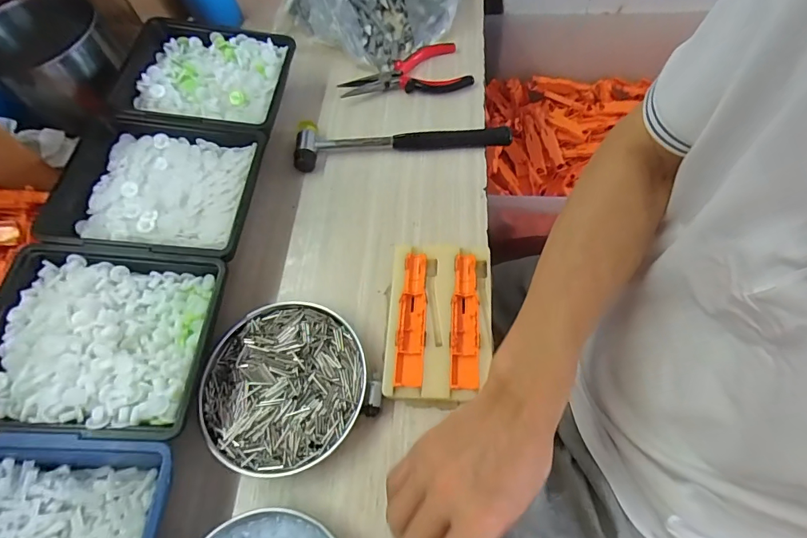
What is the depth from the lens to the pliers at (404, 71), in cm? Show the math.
Edge pixels: (343, 97), (471, 75)
Physical size across the line of sight: about 15.9 cm
Apparent size = sqrt((471 - 343)^2 + (97 - 75)^2) = 130 px
Focal length: about 430 px
Distance from the camera = focal length * physical size / apparent size = 430 * 15.9 / 130 = 52.6 cm
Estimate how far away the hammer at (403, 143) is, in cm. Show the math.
Edge pixels: (294, 146), (509, 145)
Physical size across the line of sight: about 24.0 cm
Apparent size = sqrt((509 - 294)^2 + (146 - 145)^2) = 215 px
Distance from the camera = focal length * physical size / apparent size = 430 * 24.0 / 215 = 48.0 cm
